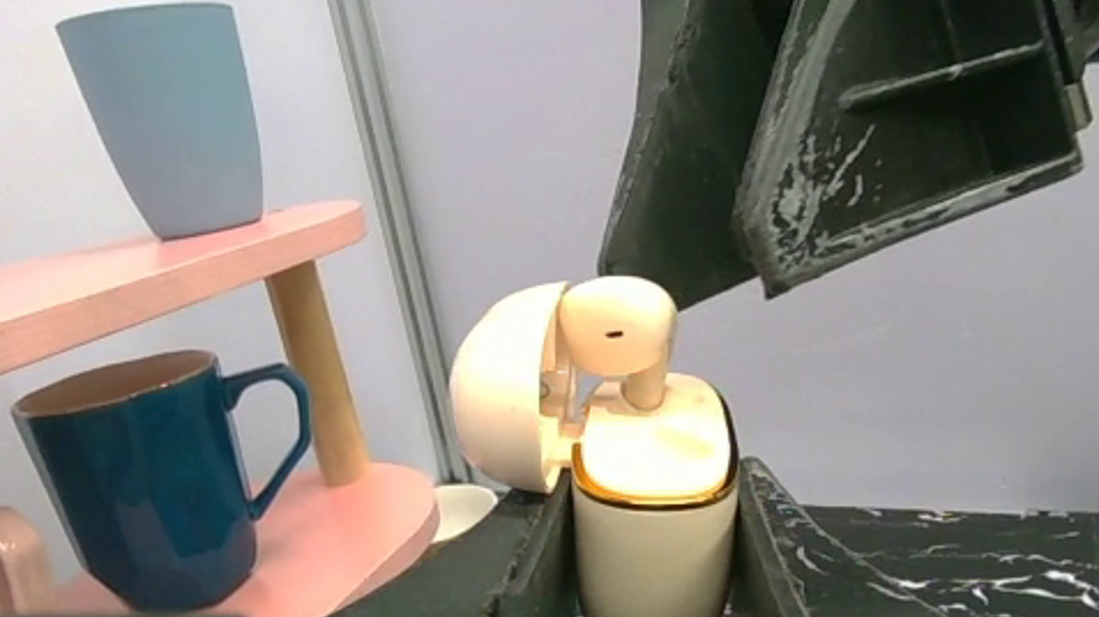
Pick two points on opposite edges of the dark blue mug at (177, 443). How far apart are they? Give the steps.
Real span: about 12.0 cm
Edges: (142, 359), (237, 586)
Apparent span = sqrt((237 - 142)^2 + (586 - 359)^2) = 246 px
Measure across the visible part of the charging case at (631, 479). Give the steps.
Real span: about 5.1 cm
Edges: (503, 302), (722, 606)
Apparent span = sqrt((722 - 503)^2 + (606 - 302)^2) = 375 px
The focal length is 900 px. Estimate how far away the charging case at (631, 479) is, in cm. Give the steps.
Distance from the camera = focal length * real span / apparent span = 900 * 5.1 / 375 = 12.2 cm
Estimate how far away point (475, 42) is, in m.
0.890
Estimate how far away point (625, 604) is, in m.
0.117
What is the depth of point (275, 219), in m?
0.462
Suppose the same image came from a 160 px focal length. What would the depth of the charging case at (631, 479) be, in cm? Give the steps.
Distance from the camera = focal length * real span / apparent span = 160 * 5.1 / 375 = 2.2 cm
